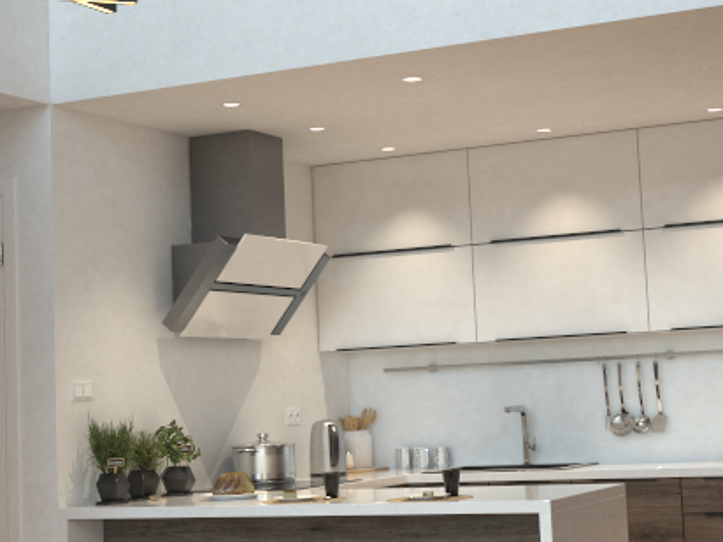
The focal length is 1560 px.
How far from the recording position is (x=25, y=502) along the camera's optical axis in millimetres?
6038

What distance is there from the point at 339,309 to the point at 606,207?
1.48m

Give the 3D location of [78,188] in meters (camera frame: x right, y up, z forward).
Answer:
(-1.12, 0.33, 6.21)

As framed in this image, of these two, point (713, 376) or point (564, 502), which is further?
point (713, 376)

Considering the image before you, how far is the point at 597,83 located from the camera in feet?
19.9

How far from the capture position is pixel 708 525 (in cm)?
664

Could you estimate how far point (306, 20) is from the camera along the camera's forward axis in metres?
5.59

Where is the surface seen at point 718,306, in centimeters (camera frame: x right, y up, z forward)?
(161, -16, 694)

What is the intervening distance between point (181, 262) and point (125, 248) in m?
0.34

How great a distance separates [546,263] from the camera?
7327mm

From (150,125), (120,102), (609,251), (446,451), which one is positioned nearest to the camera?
(120,102)

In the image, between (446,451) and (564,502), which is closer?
(564,502)

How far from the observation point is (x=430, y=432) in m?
7.90

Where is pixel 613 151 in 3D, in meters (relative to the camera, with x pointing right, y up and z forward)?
(1.18, 0.56, 7.20)

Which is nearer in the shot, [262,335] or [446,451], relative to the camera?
[262,335]

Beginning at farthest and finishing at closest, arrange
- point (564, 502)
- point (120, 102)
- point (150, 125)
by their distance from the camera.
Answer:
point (150, 125) → point (120, 102) → point (564, 502)

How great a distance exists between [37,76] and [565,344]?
9.69ft

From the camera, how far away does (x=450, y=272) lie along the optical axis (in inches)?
297

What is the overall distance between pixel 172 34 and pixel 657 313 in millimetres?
2622

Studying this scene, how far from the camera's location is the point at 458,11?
17.4 ft

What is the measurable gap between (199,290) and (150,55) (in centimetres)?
110

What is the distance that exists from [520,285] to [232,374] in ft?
4.67

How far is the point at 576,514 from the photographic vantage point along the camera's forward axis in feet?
17.3
